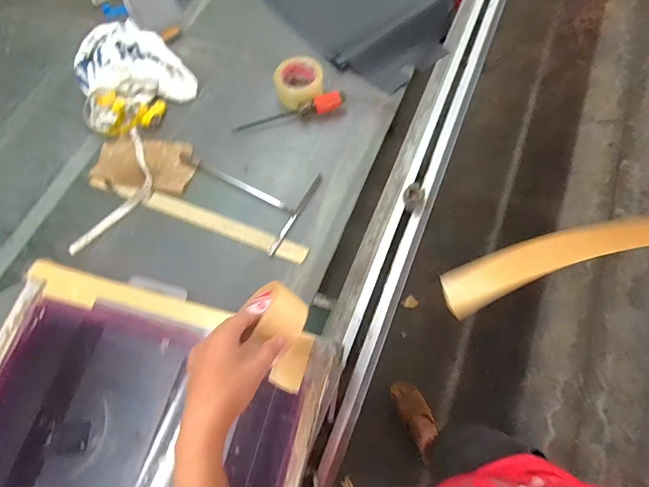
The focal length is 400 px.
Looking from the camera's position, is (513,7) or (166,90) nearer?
(166,90)

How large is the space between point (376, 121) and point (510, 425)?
1.02 meters

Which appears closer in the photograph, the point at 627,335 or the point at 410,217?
the point at 410,217

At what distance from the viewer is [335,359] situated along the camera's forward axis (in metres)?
0.58

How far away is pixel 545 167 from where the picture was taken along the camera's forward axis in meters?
1.46

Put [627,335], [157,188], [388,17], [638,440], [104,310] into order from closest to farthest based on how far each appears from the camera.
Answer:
[104,310] → [157,188] → [388,17] → [638,440] → [627,335]

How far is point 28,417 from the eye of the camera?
588 mm

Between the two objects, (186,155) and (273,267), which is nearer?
(273,267)

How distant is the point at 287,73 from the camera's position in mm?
840

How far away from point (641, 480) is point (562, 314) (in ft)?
1.63

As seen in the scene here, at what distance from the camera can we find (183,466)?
0.34 metres

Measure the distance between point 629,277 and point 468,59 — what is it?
1016 mm

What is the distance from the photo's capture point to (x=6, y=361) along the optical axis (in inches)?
24.65

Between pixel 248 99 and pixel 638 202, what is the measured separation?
1616 millimetres

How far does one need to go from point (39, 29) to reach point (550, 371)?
1.70 metres

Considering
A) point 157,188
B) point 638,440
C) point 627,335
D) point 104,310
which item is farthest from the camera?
point 627,335

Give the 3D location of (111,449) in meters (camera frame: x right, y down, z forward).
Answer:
(-0.306, 0.296, 0.570)

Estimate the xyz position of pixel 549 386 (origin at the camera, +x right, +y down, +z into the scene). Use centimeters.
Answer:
(72.0, 45.7, 126.8)

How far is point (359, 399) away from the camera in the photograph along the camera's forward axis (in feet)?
2.01

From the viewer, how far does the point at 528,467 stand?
48.4 centimetres

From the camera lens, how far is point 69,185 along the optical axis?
0.81m

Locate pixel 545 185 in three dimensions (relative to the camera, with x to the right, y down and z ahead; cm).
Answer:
(82.4, -21.5, 147.4)

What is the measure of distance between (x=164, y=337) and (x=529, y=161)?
140.3 cm
